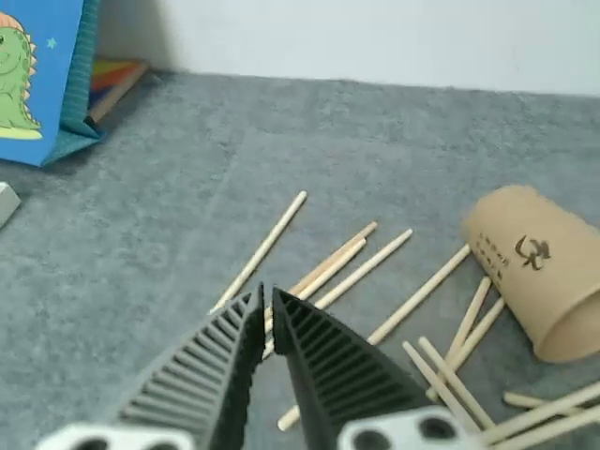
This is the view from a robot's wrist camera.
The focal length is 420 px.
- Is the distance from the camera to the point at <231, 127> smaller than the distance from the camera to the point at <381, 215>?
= No
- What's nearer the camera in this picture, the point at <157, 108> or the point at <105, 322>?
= point at <105, 322>
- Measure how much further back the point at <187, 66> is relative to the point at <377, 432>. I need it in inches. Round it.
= 16
